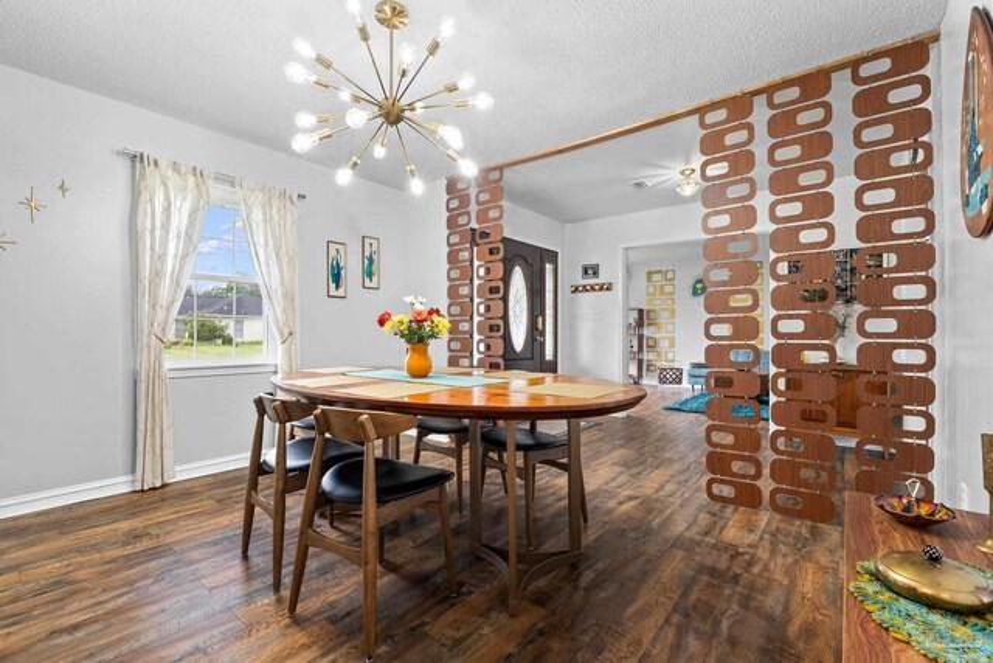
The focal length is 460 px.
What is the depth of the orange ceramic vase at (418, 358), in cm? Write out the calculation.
Opposite edges: (418, 342), (418, 378)
Real size ≈ 20.4 cm
Size in the image = 378 - 342 = 36 px
Distance = focal length × real size / size in the image = 460 × 20.4 / 36 = 260.7 cm
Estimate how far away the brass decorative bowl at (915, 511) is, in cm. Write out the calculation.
Opposite edges: (873, 503), (956, 516)
Real size ≈ 18.9 cm
Size in the image = √((956 - 873)² + (516 - 503)²) = 84 px
Distance = focal length × real size / size in the image = 460 × 18.9 / 84 = 103.5 cm
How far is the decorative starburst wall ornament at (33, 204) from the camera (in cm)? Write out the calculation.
Opposite edges: (32, 186), (33, 222)
Real size ≈ 21.5 cm
Size in the image = √((33 - 32)² + (222 - 186)²) = 36 px
Distance = focal length × real size / size in the image = 460 × 21.5 / 36 = 274.7 cm
